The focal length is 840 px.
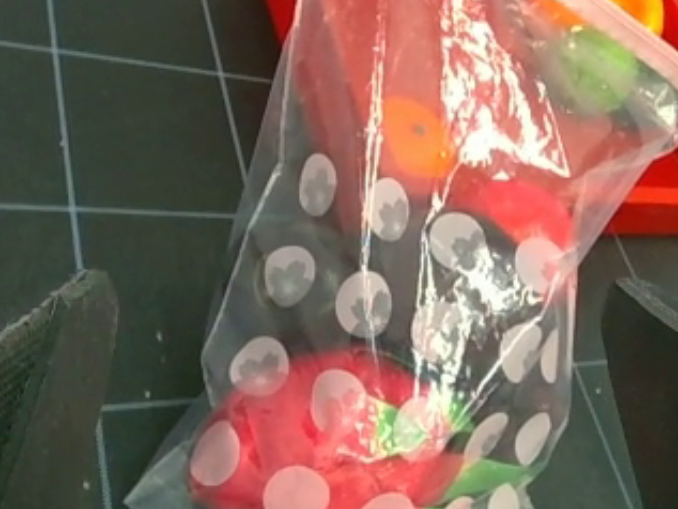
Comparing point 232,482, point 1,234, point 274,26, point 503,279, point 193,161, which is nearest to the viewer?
point 232,482

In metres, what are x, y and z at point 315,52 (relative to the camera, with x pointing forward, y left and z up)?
(0.354, 0.010, 0.086)

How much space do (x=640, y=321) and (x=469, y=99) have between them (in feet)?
0.861

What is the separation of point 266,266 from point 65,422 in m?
0.233

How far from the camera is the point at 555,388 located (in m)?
0.399

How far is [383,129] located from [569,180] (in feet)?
0.343

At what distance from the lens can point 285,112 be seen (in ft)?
1.209

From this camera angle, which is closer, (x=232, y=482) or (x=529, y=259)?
(x=232, y=482)

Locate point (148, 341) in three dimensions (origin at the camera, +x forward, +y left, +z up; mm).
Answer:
(424, 94, -42)

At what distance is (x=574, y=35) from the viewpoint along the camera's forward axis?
1.363 feet

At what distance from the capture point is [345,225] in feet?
1.136

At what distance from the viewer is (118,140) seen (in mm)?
475

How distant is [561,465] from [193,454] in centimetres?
25.7

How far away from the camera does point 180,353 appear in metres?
0.429

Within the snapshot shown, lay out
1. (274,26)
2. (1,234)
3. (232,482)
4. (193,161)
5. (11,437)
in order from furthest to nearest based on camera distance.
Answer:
(274,26), (193,161), (1,234), (232,482), (11,437)

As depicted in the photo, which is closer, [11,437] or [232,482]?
[11,437]

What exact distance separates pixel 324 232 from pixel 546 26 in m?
0.162

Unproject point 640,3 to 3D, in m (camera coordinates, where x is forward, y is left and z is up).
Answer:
(0.744, -0.277, 0.231)

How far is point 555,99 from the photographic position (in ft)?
1.327

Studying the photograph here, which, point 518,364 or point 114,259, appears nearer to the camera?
point 518,364

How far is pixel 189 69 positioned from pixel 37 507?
44.1cm

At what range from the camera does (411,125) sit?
1.187ft

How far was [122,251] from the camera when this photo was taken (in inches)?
17.37
